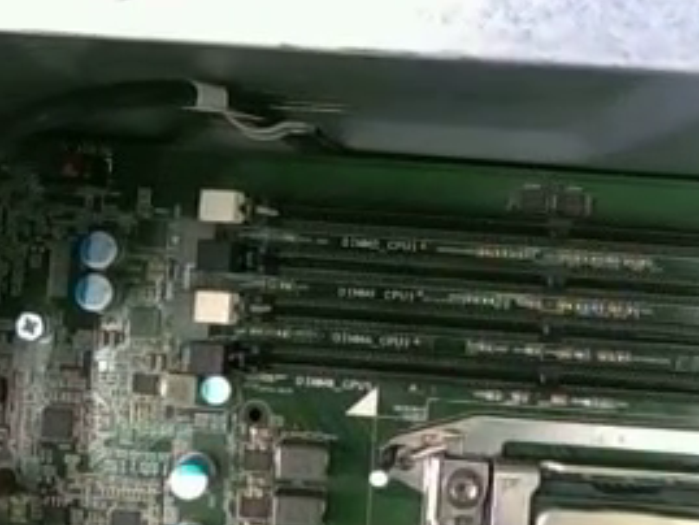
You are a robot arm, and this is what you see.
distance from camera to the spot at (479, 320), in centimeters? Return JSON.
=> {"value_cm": 21.9}
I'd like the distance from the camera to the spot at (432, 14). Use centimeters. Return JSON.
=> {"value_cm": 7.2}
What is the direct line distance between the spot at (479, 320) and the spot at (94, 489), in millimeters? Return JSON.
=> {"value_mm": 90}
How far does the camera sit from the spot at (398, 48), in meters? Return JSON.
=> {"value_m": 0.073}
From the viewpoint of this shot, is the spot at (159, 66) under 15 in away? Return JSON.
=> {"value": true}
